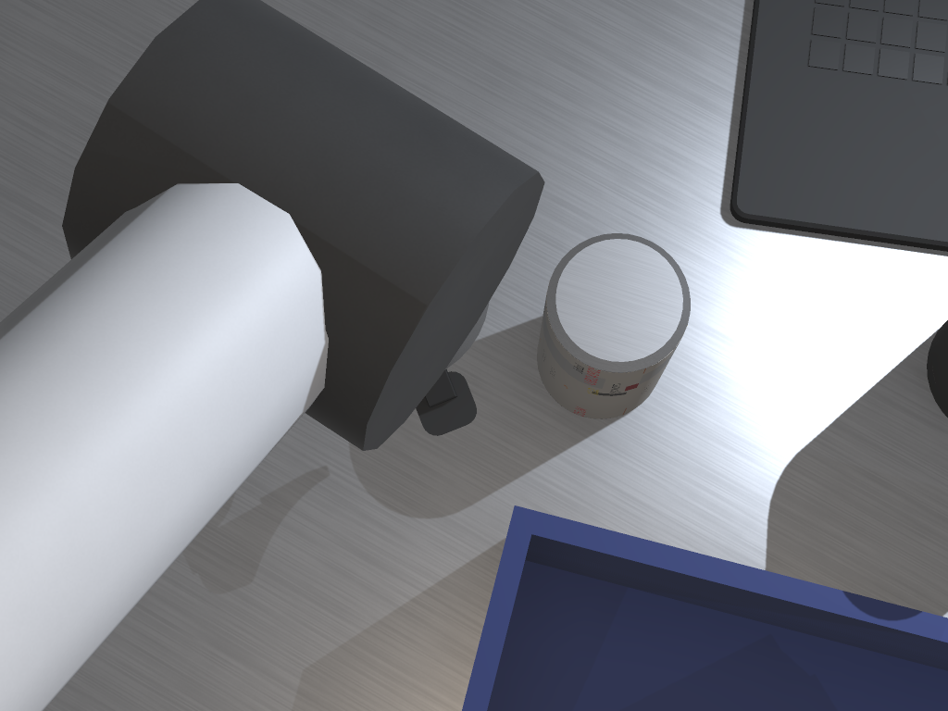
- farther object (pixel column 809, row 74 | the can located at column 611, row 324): pixel column 809, row 74
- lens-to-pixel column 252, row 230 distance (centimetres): 43.1
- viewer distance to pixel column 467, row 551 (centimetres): 80.0
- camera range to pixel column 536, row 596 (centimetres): 79.2
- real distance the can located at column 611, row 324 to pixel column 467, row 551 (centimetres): 16.5
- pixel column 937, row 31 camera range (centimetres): 85.1
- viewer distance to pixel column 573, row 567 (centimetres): 77.2
